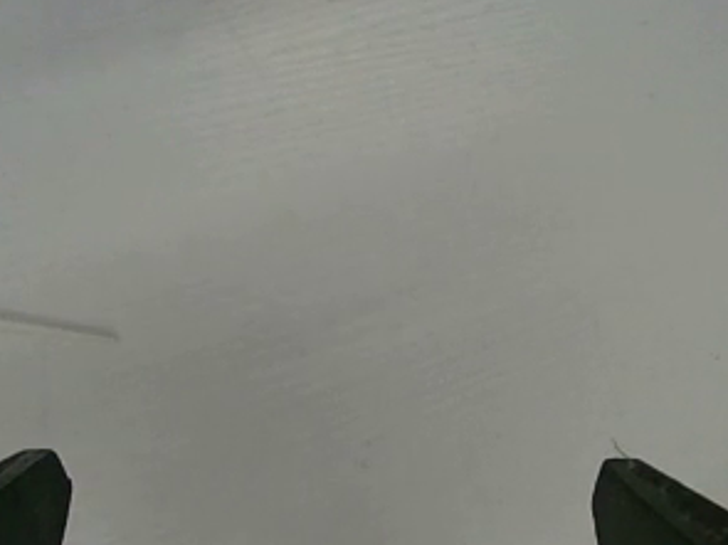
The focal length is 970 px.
Input: I need to know which of point (50, 191) and point (630, 161) is farther from the camera. Use a full sentence.
Output: Checking point (50, 191) against point (630, 161), the farther from the camera turns out to be point (630, 161).
Input: please estimate depth for point (704, 151)
[centimetres] Use a full sentence.
Output: Point (704, 151) lies at roughly 36.9 cm from the camera.
Input: Give me the range from the camera to point (156, 339). [centimetres] Use a full sentence.
Output: The depth of point (156, 339) is 29.3 cm.
Input: How far does the camera sit from point (401, 422) (centimetres)? Use a full sentence.
Output: Looking through the camera, point (401, 422) is about 33.1 cm away.
Input: What's the depth of point (603, 432) in this frame (centimetres)? Use a full sentence.
Output: The distance from the camera to point (603, 432) is 36.8 cm.
Input: From this vantage point, how far off is point (297, 287) (centimetres)? Use a full sentence.
Output: Point (297, 287) sits 31.0 cm from the camera.
